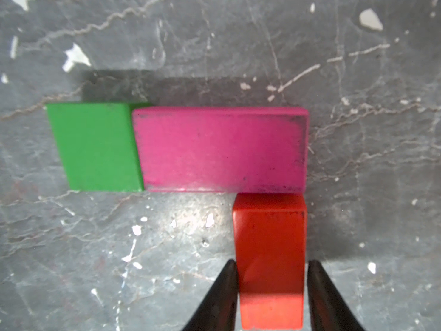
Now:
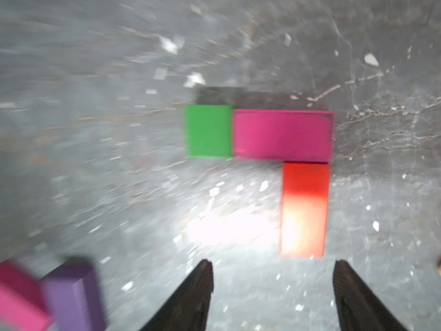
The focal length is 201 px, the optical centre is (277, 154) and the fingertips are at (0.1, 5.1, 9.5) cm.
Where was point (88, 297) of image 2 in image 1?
out of view
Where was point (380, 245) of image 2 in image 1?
[377, 290]
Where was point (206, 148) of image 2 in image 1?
[98, 177]
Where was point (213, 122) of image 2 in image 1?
[104, 134]
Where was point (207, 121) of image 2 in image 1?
[91, 132]
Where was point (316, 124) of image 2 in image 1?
[279, 133]
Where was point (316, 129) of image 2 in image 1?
[279, 141]
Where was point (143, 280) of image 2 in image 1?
out of view
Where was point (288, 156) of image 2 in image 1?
[237, 185]
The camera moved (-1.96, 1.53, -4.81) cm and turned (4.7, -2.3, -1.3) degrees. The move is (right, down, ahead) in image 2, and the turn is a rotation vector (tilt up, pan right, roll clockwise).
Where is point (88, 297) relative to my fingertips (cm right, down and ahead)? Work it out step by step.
Match in image 1: out of view, so can't triangulate
Depth: about 16.1 cm
Right of the camera: about -15.1 cm
Down from the camera: about 10.8 cm
From the fingertips = (right, down, depth) - fingertips = (-15.1, 10.8, 16.1) - (0.1, 5.1, 9.5) = (-15.2, 5.7, 6.6) cm
Would the fingertips close on that exact spot? no
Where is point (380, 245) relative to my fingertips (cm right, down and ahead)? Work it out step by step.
Match in image 1: (377, 290)
Lens distortion: small
Corrected for the turn = (377, 290) rotated by (-4.7, 2.3, 1.3) degrees = (391, 322)
Parallax in y = 322 - 245 = 77 px
Pixels from centre = 322 - 154 = 168 px
Depth = (focal length * move down - pixels from centre * move ahead) / parallax = (201 * 1.53 - 168 * (-4.81)) / 77 = (307.53 - (-808.08)) / 77 = 1115.61 / 77 = 14.5 cm
Right of the camera: about 7.5 cm
Down from the camera: about 6.2 cm
From the fingertips = (right, down, depth) - fingertips = (7.5, 6.2, 14.5) - (0.1, 5.1, 9.5) = (7.4, 1.1, 5.0) cm
Would the fingertips close on that exact spot? no
